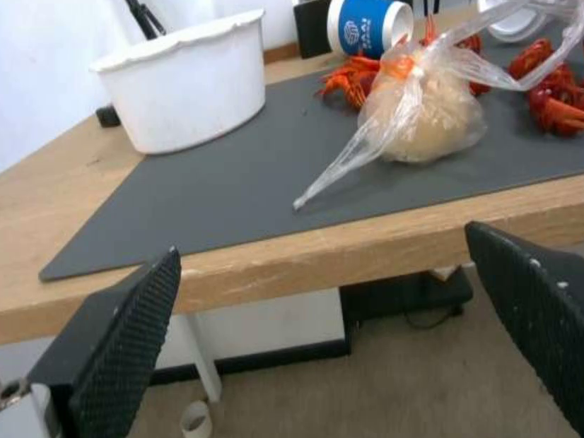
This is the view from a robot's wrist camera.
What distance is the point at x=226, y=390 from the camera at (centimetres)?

Around 113.8 cm.

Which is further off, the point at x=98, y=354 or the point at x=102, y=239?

The point at x=102, y=239.

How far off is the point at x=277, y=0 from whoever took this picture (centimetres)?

Around 72.8 cm.

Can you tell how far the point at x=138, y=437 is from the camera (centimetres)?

Around 109.3 cm.

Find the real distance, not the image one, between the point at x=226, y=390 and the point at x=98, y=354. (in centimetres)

Around 115.0 cm.

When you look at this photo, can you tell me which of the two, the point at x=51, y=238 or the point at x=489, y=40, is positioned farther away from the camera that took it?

The point at x=489, y=40.

